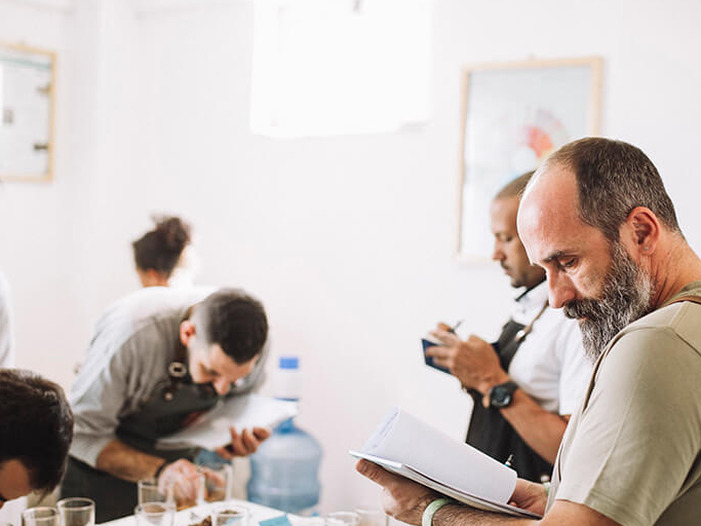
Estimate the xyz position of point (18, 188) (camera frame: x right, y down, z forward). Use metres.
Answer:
(-1.47, -0.33, 4.08)

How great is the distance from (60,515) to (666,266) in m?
1.61

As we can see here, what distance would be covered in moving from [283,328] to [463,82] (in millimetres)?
1304

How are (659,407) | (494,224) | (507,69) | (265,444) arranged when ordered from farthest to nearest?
(265,444) → (507,69) → (494,224) → (659,407)

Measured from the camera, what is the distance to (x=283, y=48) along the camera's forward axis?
13.5ft

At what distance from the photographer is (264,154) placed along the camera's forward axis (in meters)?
3.97

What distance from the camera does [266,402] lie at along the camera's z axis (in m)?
2.89

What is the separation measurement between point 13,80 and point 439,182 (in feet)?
6.48

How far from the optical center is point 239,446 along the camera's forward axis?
280 centimetres

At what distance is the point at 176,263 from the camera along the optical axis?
3.39 metres

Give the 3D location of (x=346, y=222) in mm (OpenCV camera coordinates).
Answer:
(-16, -167, 3726)

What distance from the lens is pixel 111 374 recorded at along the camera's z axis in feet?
9.07

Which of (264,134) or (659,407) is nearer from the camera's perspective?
(659,407)

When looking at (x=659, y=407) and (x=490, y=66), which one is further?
(x=490, y=66)

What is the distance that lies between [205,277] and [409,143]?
1.21m

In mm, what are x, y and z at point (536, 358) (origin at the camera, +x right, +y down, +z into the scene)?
(484, 247, 2333)

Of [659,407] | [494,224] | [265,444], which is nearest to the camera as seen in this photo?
[659,407]

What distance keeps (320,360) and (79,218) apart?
1.37 meters

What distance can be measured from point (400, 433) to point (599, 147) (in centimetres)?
55

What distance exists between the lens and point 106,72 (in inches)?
165

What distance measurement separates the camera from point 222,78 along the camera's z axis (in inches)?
162

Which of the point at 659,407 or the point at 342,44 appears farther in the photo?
the point at 342,44

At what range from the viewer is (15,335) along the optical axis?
4.08 meters
